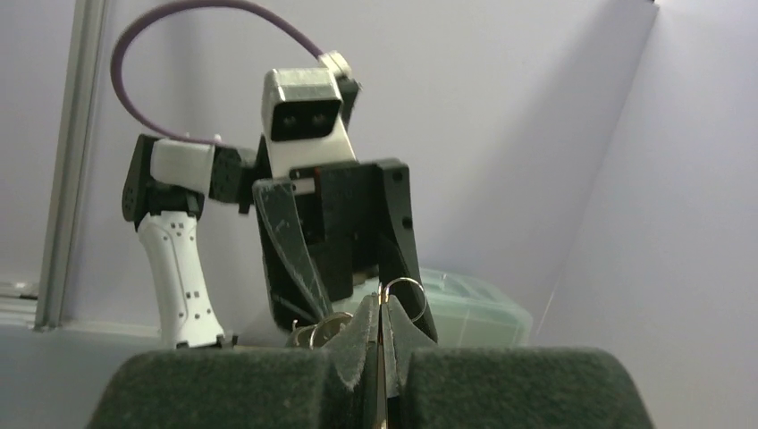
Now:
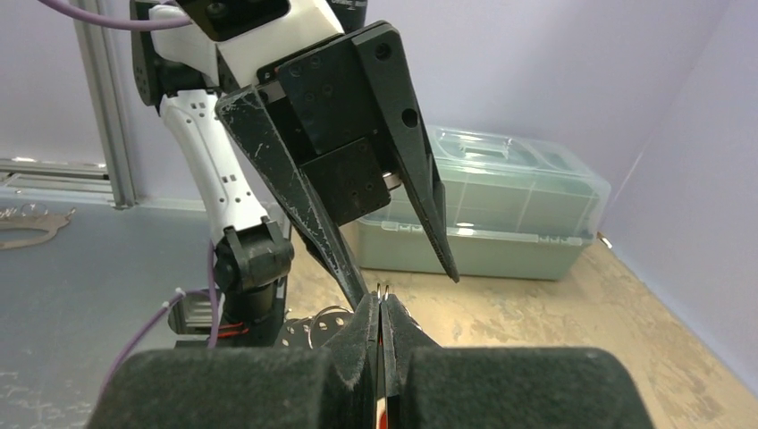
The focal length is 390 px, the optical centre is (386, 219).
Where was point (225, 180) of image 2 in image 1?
[188, 296]
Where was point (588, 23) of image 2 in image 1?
[500, 186]
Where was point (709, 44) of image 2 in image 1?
[587, 207]
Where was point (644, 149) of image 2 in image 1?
[554, 287]
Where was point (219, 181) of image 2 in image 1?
[182, 296]
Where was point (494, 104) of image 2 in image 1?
[430, 244]
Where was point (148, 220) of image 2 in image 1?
[73, 344]
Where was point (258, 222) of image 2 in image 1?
[213, 340]
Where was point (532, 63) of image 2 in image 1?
[459, 213]
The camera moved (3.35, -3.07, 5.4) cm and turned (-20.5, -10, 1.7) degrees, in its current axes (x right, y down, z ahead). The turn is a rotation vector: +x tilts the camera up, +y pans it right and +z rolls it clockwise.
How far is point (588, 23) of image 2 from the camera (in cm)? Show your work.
In image 1: (500, 186)
Lens distortion: small
Without the rotation = (500, 186) rotated by (20.5, 10, -1.7) degrees = (593, 20)
Parallax in x = 593 − 588 = 5 px, too small to triangulate
Estimated depth ≈ 68.5 cm
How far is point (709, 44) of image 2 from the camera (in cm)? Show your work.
In image 1: (587, 207)
Lens distortion: small
Without the rotation = (587, 207) rotated by (20.5, 10, -1.7) degrees = (704, 39)
Parallax in x = 704 − 709 = -5 px, too small to triangulate
Estimated depth ≈ 72.1 cm
